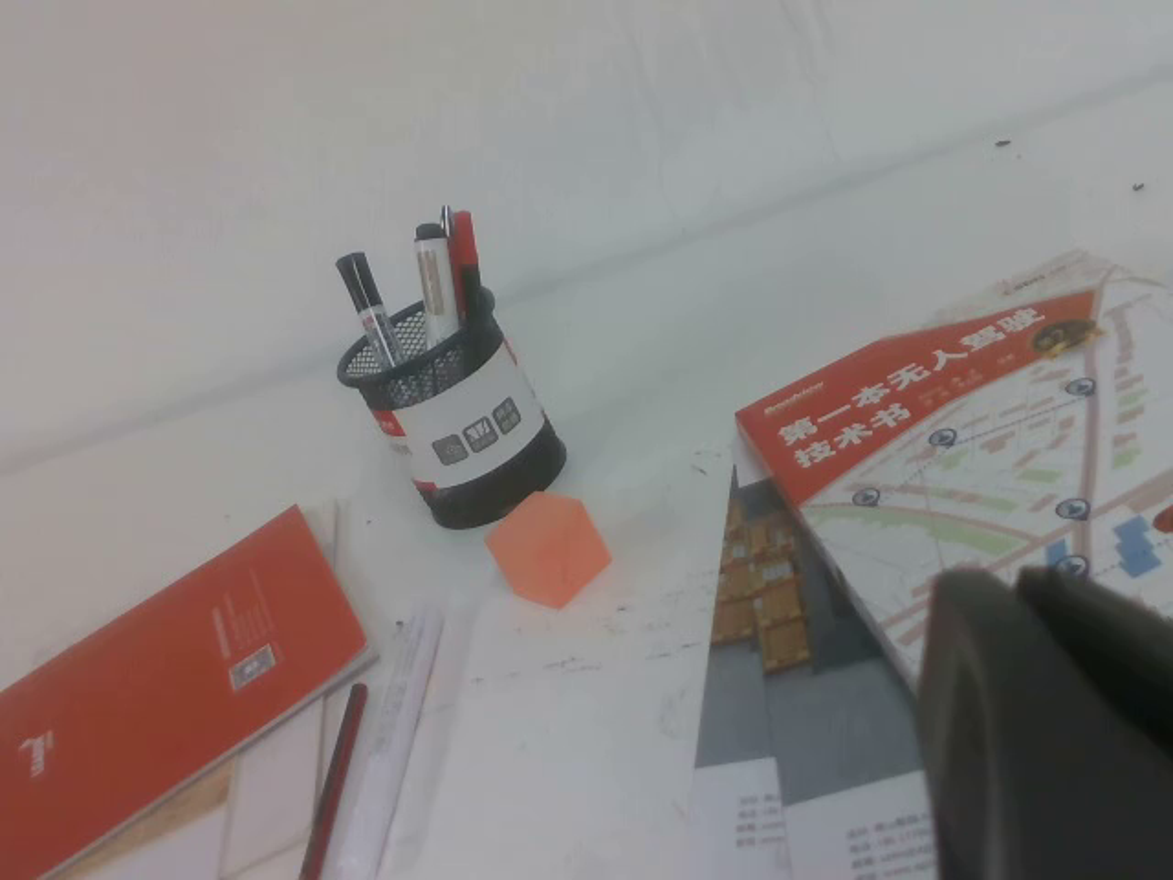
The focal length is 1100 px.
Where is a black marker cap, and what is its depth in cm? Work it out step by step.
Location: (352, 266)
Edge pixels: (347, 255), (371, 307)
Size in the image = √((371 - 347)² + (307 - 255)²) = 57 px
Real size ≈ 2.9 cm
Depth = focal length · real size / size in the image = 1100 · 2.9 / 57 = 56.0 cm
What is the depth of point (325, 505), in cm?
68.7
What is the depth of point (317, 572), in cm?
59.4
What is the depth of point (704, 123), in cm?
75.2
